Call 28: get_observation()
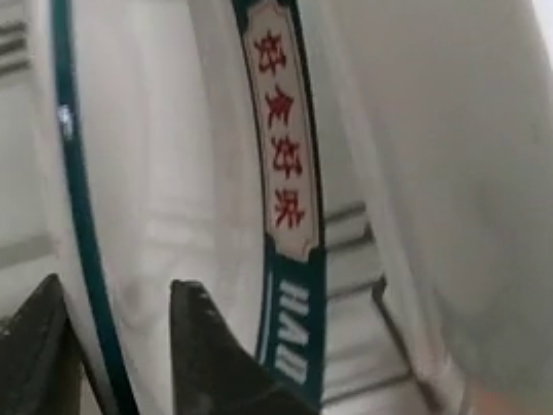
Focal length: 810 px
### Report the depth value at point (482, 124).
approx. 12.1 cm

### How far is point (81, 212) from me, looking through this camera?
approx. 10.3 cm

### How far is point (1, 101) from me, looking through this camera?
approx. 30.4 cm

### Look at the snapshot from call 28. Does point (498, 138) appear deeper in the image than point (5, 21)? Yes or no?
no

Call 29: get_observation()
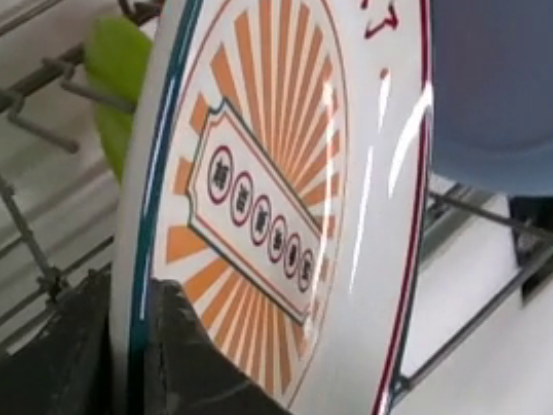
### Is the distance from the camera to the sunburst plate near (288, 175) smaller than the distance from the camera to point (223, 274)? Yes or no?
no

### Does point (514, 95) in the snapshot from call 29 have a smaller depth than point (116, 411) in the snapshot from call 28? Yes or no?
no

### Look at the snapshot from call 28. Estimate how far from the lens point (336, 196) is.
approx. 32.5 cm

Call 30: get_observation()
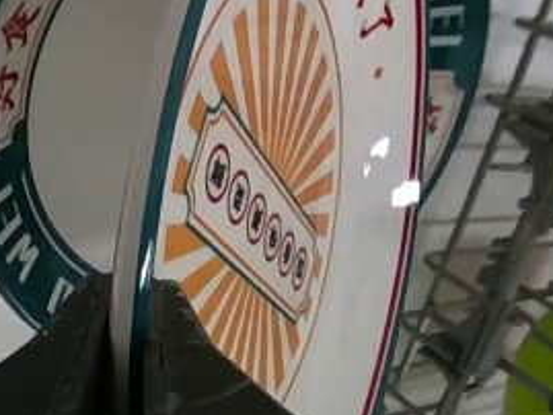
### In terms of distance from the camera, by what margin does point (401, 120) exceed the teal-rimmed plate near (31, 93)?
approx. 6.2 cm

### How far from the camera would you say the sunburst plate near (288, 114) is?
approx. 21.2 cm

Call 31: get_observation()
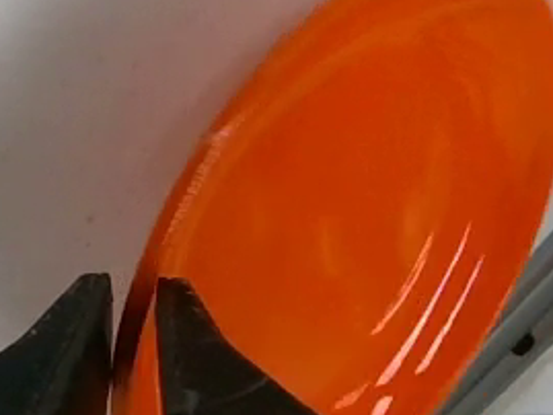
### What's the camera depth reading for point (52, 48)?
approx. 18.6 cm

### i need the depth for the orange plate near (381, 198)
approx. 21.6 cm

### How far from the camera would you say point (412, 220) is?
approx. 22.3 cm

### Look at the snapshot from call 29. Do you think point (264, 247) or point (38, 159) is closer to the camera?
point (264, 247)

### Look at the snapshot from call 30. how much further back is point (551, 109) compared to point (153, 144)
approx. 17.9 cm

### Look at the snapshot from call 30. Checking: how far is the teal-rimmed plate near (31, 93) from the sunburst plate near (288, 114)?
approx. 7.2 cm

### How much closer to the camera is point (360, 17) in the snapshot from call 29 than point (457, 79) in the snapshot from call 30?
8.6 cm

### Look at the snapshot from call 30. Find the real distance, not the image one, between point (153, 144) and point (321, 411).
approx. 15.9 cm

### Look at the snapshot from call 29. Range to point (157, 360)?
approx. 10.0 cm

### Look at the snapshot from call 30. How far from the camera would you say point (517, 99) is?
approx. 38.4 cm

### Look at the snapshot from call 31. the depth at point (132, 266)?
approx. 22.4 cm

